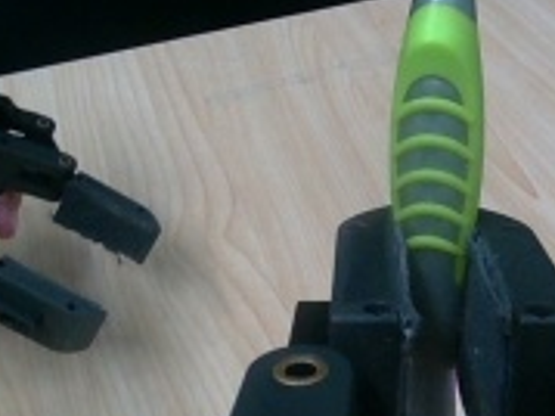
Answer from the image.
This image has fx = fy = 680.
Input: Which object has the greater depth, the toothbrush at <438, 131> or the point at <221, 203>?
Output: point at <221, 203>
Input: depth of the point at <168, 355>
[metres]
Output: 0.295
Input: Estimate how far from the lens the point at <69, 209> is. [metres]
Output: 0.285
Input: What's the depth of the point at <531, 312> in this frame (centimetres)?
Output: 7.0
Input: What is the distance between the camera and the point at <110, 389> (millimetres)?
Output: 286
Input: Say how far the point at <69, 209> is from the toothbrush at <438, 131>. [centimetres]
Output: 23.4
